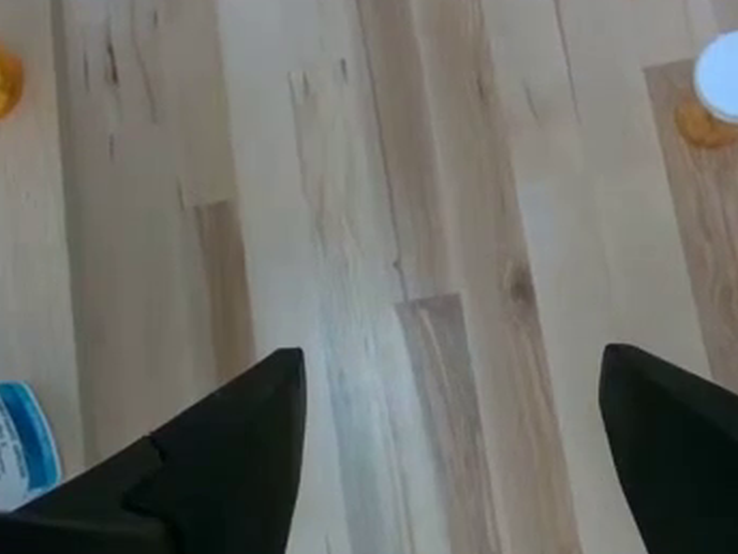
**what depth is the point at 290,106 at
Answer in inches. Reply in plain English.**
The camera depth at the point at 290,106 is 17.9 inches.

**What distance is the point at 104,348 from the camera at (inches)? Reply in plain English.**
In camera coordinates, the point at 104,348 has a depth of 18.2 inches.

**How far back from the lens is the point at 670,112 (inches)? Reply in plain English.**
The point at 670,112 sits 16.0 inches from the camera.

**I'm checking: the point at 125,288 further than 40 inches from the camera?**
no

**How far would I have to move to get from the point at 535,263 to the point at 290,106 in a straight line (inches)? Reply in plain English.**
Measured point to point, the point at 535,263 and the point at 290,106 are 7.4 inches apart.

